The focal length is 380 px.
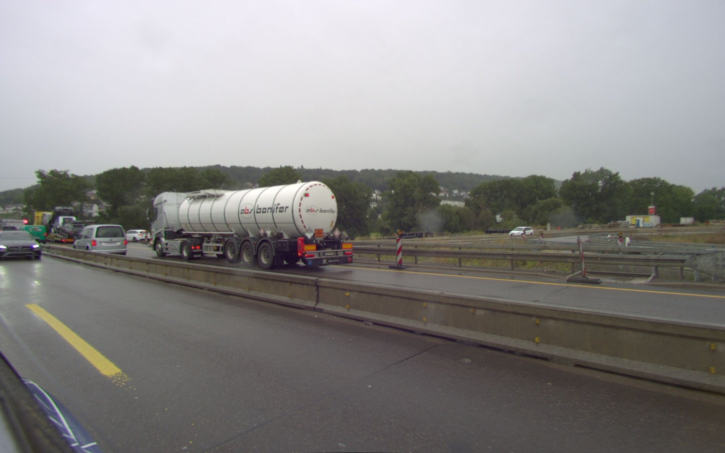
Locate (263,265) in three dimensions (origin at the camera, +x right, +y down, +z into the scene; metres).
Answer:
(-3.67, 1.53, 14.82)

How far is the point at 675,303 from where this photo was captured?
7.14 metres

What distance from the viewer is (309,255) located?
15.3 m

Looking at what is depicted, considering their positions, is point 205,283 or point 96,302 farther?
point 205,283

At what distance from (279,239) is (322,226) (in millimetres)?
1807

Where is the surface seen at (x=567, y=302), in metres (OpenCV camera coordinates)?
(6.83, 2.43, 12.21)

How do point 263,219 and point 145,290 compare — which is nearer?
point 145,290

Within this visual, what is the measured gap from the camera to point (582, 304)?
39.1ft

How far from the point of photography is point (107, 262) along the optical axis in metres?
15.0

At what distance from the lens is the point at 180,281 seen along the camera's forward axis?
34.1 ft

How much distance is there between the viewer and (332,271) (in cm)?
1376

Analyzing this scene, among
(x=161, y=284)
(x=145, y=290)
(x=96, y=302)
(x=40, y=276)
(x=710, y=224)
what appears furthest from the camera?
(x=710, y=224)

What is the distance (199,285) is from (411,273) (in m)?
6.79

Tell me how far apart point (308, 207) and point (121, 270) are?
7.18 m

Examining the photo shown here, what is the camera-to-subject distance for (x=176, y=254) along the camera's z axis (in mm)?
19954

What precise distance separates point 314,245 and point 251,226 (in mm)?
4122

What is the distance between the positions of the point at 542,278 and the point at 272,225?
31.7 feet

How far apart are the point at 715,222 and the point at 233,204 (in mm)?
96123

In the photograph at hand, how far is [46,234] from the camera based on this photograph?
37.2m

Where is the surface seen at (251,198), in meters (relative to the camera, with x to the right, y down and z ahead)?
(-4.40, -1.07, 15.70)

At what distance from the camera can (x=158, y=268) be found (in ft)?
38.0

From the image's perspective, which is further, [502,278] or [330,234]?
[330,234]

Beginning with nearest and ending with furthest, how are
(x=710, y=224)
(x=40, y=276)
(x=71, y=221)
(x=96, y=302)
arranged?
(x=96, y=302) → (x=40, y=276) → (x=71, y=221) → (x=710, y=224)
